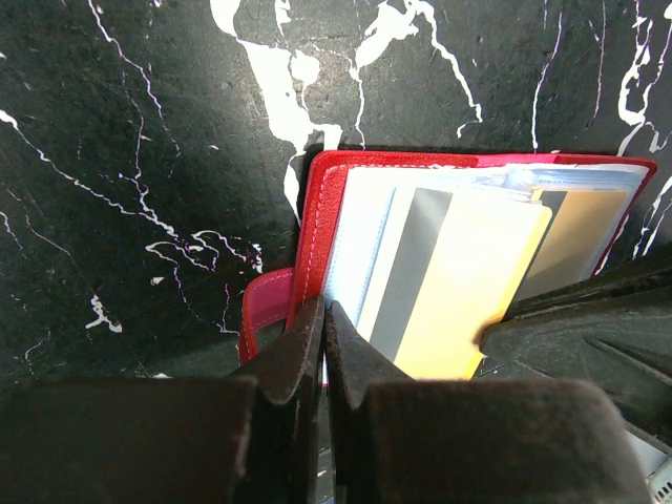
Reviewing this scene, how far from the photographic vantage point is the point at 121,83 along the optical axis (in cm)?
9.2

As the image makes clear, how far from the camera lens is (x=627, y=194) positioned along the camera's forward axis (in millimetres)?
169

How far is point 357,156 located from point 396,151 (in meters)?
0.016

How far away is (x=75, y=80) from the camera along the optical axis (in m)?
0.088

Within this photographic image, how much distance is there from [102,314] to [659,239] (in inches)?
10.95

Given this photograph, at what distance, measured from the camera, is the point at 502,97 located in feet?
0.438

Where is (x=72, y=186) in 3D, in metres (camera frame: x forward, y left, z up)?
(0.100, 0.063, 0.017)

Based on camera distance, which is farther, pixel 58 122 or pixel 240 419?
pixel 58 122

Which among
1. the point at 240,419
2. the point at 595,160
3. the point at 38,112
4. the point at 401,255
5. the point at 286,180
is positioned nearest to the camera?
the point at 240,419

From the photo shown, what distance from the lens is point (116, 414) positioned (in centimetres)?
3.2

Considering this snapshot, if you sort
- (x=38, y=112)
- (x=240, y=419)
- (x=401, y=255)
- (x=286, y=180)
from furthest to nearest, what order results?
(x=401, y=255)
(x=286, y=180)
(x=38, y=112)
(x=240, y=419)

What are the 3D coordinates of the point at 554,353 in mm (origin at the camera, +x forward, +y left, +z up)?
(148, -82, -36)

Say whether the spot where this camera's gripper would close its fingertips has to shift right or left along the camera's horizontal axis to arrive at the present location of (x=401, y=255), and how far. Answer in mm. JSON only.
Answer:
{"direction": "right", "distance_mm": 27}

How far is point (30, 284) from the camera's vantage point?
109mm

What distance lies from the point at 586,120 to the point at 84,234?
175 millimetres

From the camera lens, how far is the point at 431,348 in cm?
16.9

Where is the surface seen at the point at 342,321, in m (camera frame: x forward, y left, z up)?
(0.117, -0.004, -0.019)

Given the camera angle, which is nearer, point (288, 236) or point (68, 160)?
point (68, 160)

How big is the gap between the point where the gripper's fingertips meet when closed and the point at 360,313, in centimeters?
1.4

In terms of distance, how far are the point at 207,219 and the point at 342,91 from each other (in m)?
0.052

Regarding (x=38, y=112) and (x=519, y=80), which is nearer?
(x=38, y=112)

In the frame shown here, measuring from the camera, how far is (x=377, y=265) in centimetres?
14.2

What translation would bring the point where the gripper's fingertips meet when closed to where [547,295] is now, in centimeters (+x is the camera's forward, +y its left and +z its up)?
(0.7, -8.6, 0.3)

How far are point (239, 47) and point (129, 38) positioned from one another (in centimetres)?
2.4

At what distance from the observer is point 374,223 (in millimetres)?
133

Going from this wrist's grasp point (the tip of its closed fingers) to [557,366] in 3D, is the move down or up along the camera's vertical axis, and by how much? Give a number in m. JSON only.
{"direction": "down", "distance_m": 0.023}

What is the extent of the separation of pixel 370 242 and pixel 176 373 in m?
0.083
